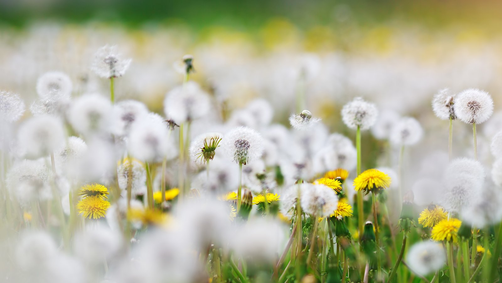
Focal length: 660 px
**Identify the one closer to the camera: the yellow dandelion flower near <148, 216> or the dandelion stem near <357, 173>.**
The yellow dandelion flower

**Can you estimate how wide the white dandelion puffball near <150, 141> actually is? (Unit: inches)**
1.9 inches

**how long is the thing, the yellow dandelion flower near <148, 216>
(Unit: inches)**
1.3 inches

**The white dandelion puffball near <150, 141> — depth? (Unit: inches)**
24.3 inches

